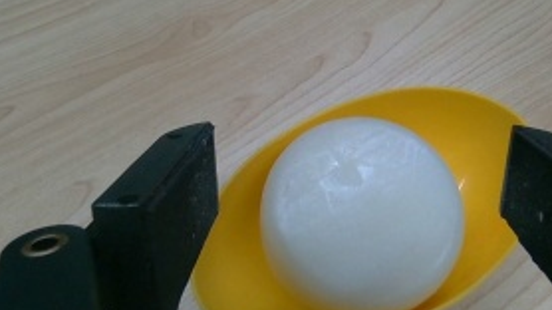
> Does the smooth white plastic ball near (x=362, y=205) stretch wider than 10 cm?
no
